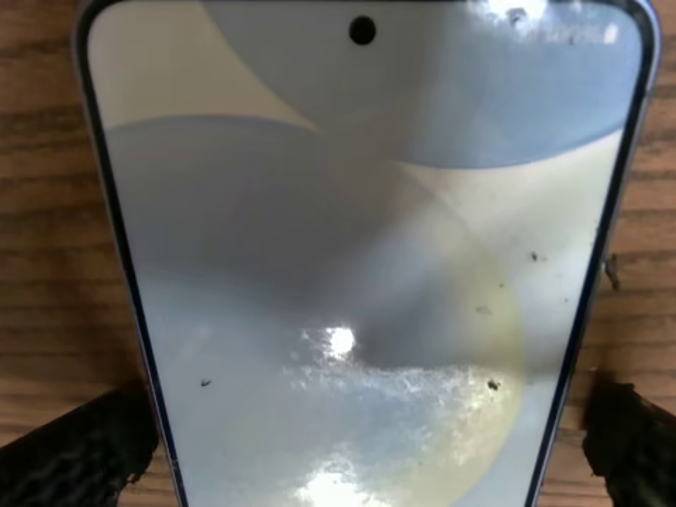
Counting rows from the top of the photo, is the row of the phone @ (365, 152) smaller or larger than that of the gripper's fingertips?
smaller
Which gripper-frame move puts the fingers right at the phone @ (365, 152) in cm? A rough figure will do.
0 centimetres right / 6 centimetres up / 0 centimetres back
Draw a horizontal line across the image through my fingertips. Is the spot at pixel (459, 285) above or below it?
above
